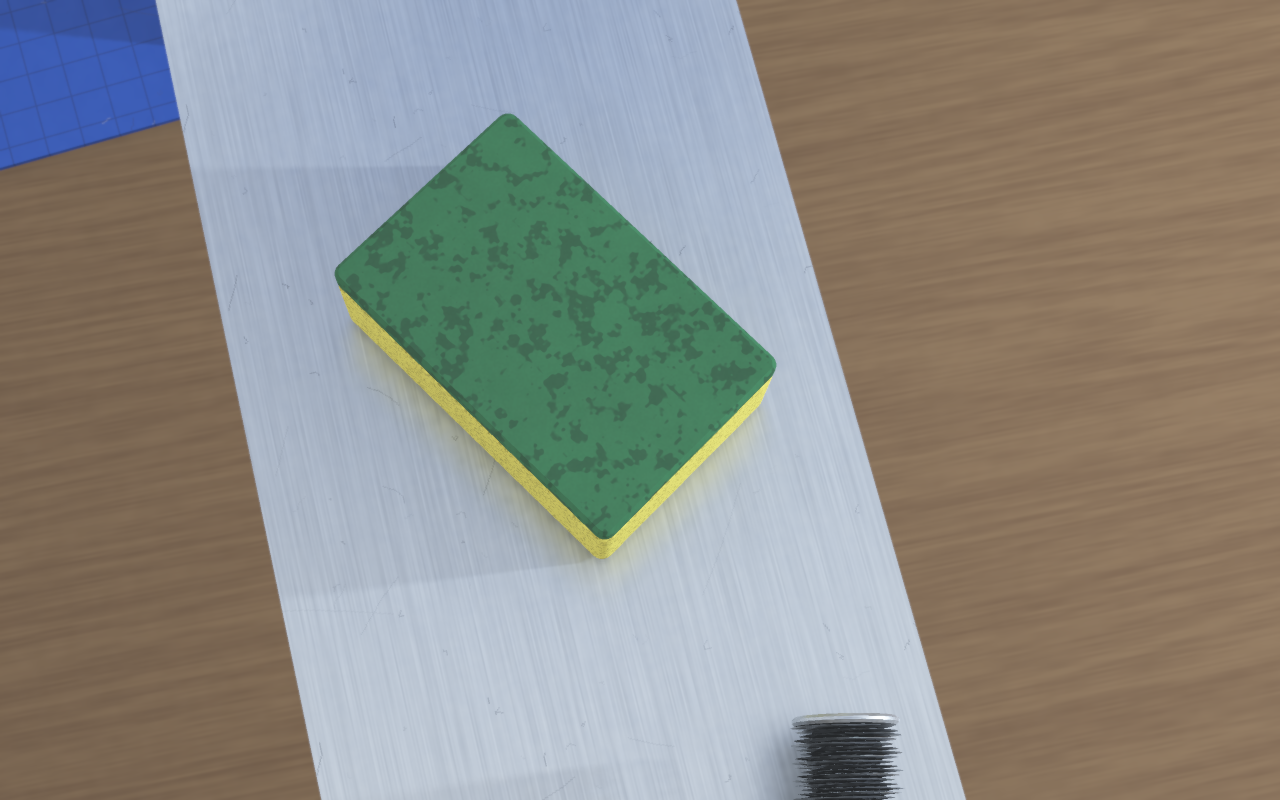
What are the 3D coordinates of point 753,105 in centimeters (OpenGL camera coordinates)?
(3.1, 7.9, -49.7)

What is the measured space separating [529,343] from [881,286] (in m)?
0.33

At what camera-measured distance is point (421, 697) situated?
17.90 inches

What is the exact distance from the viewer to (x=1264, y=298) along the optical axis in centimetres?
75.3

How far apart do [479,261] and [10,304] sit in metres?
0.35

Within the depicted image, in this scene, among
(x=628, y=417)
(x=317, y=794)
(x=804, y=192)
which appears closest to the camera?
(x=628, y=417)

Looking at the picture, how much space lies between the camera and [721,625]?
1.516ft

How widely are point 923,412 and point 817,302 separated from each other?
262mm

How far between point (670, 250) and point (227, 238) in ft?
0.38

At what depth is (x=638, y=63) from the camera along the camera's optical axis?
49.8 cm

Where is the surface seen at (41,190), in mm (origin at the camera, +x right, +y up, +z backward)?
(-241, 84, -742)

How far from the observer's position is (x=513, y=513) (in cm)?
46.7

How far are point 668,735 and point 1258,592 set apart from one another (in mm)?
357

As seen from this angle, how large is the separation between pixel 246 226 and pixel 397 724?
0.14 metres

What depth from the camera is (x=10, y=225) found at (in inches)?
29.05

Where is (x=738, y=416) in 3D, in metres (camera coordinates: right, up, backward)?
(0.024, -0.004, -0.454)

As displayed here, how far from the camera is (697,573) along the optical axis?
46.5cm

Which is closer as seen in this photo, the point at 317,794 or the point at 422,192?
the point at 422,192

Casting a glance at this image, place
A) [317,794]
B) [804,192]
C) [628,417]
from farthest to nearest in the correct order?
1. [804,192]
2. [317,794]
3. [628,417]

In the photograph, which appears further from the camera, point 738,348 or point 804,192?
point 804,192

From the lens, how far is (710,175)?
491 mm

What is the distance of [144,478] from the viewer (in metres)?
0.71
